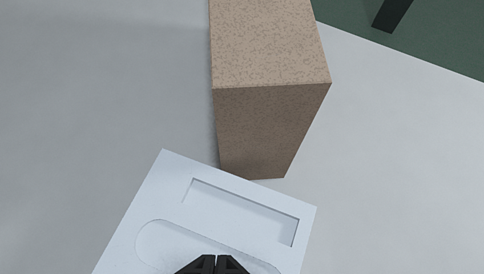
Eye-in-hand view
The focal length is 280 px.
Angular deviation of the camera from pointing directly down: 26°
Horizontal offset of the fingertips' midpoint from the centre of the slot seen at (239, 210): 0.042 meters
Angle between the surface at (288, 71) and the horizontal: 0°
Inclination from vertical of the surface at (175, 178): 90°
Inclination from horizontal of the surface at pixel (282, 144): 90°
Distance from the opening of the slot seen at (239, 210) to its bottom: 0.007 meters
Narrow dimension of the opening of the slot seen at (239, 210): 0.021 meters
